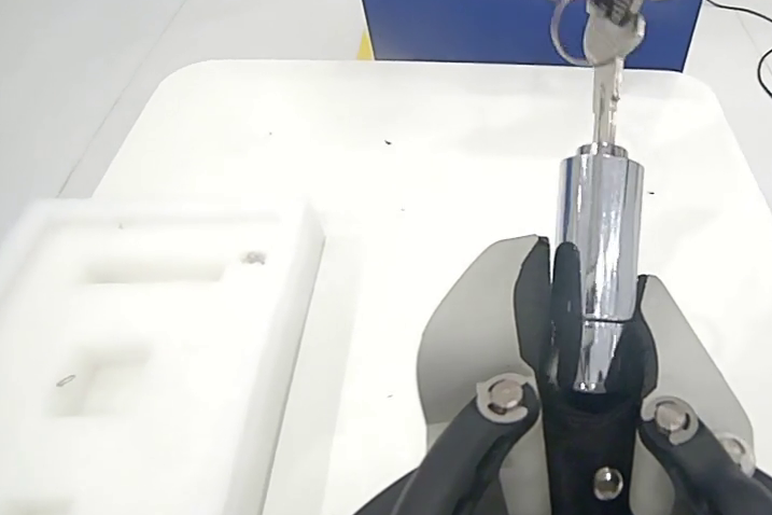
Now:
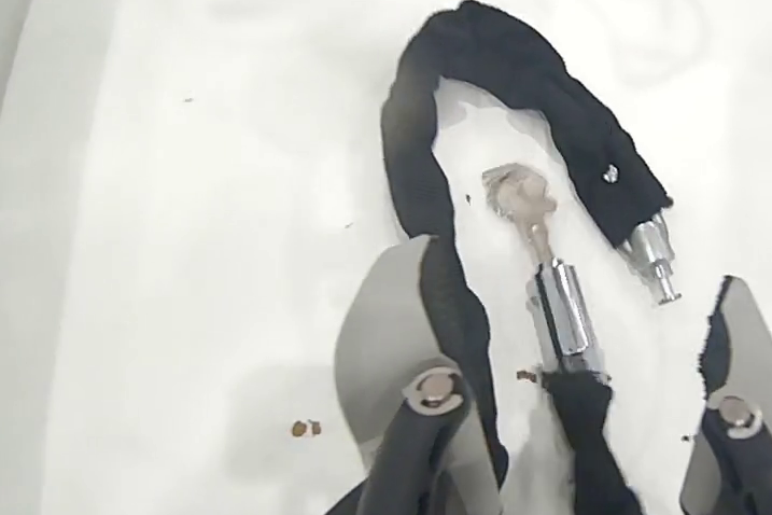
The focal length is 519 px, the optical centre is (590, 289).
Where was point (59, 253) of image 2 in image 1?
[314, 497]
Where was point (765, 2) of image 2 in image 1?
[736, 280]
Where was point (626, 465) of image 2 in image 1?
out of view
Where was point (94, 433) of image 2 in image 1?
out of view
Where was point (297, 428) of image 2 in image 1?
out of view
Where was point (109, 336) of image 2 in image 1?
out of view
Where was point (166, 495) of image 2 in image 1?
out of view
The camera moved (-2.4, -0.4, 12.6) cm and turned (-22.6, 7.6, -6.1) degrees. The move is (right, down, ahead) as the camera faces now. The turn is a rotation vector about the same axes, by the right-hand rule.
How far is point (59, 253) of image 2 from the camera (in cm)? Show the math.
Match in image 1: (314, 497)
Lens distortion: too large to triangulate
Depth by eye ~ 16.7 cm
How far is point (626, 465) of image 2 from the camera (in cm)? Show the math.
Match in image 1: out of view, so can't triangulate
Depth by eye ~ 20.5 cm
